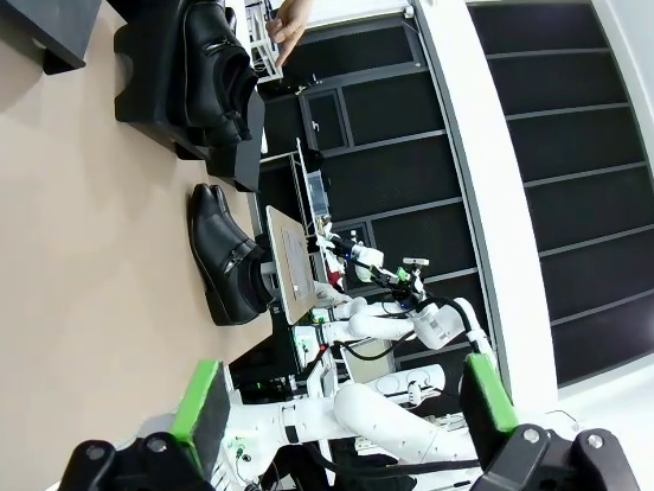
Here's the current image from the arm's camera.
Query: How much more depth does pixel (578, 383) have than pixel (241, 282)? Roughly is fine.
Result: ~360 cm.
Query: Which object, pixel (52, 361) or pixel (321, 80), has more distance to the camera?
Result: Pixel (321, 80).
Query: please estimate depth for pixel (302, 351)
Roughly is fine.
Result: ~217 cm.
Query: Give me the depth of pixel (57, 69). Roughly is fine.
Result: ~37 cm.
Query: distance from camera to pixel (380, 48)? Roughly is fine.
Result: ~533 cm.
